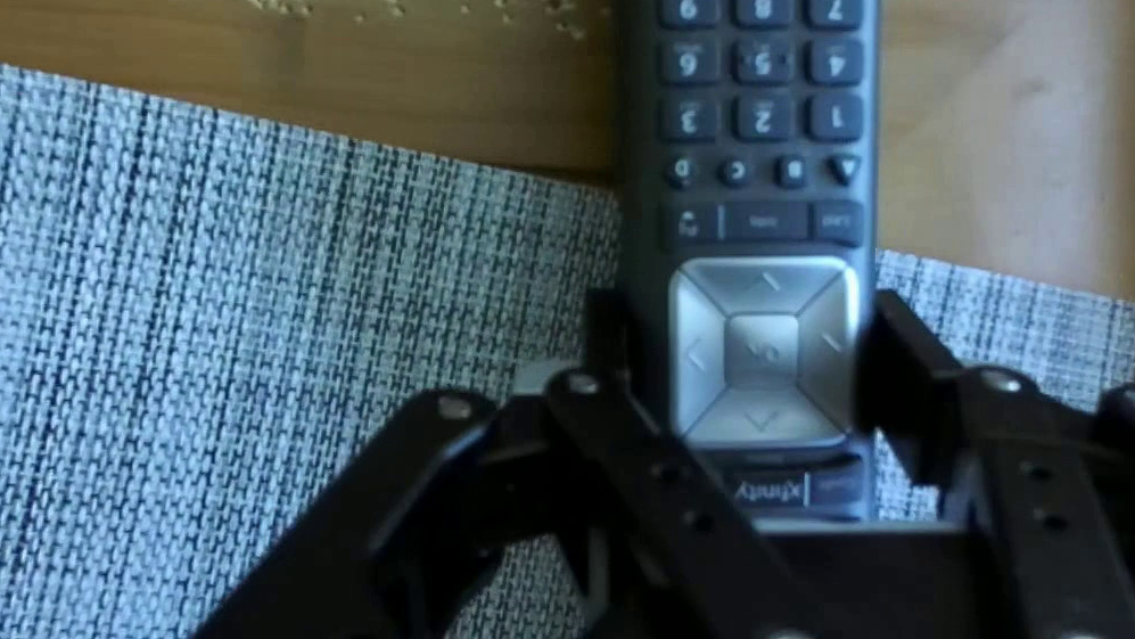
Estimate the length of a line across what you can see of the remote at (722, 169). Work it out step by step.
True span ≈ 4.6 cm
Endpoints: (619, 167), (875, 172)
Span in pixels = √((875 - 619)² + (172 - 167)²) = 256 px
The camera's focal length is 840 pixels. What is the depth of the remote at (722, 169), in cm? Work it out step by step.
Depth = focal length × true span / span in pixels = 840 × 4.6 / 256 = 15.1 cm
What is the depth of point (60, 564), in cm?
16.1
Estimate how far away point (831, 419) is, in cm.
15.1
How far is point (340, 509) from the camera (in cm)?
9.7
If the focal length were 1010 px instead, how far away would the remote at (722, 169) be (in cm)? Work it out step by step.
Depth = focal length × true span / span in pixels = 1010 × 4.6 / 256 = 18.1 cm
